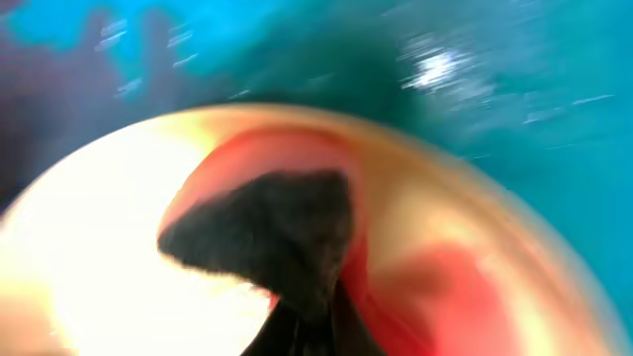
Of the spot at pixel <117, 222> and the spot at pixel <302, 62>, which sits deeper in the scene?
Answer:
the spot at pixel <117, 222>
How far away does the dark sponge at <267, 237> sit from the point where this was shot?
Answer:
8.4 cm
What is the distance between the camera and the spot at pixel <401, 311>?
Answer:
10.3 cm
what's the real distance the spot at pixel <362, 152> to the dark sponge at <267, 237>
Answer:
3.5 cm
